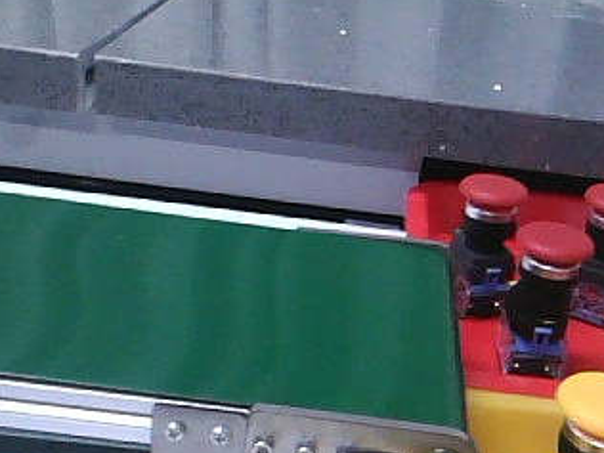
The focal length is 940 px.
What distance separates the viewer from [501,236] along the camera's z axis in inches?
20.30

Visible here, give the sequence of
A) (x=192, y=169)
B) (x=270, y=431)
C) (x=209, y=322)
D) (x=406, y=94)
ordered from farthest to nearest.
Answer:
1. (x=192, y=169)
2. (x=406, y=94)
3. (x=209, y=322)
4. (x=270, y=431)

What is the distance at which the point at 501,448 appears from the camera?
0.41 m

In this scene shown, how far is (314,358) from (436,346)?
51mm

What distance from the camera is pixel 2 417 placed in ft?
1.09

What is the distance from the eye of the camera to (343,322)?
0.38 meters

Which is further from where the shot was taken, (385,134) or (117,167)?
(117,167)

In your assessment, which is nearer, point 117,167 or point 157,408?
point 157,408

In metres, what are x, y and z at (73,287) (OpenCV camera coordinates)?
(-0.093, 0.025, 0.387)

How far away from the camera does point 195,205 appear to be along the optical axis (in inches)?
26.19

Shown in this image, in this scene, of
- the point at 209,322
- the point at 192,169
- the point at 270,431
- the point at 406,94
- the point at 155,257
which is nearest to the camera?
the point at 270,431

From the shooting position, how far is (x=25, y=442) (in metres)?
0.40

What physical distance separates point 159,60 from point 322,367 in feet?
1.08

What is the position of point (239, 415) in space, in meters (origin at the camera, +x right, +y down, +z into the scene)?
(-0.021, 0.065, 0.319)

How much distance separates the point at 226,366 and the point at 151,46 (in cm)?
35.5

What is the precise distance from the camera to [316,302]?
0.40m

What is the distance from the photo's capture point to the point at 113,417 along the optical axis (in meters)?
0.33

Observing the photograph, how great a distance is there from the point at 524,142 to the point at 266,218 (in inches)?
7.00

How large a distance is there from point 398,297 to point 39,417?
158mm

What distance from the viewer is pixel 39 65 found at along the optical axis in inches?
24.20

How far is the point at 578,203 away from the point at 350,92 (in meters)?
0.17

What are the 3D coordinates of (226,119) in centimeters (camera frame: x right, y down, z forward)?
(-4.9, -6.9, 61.6)
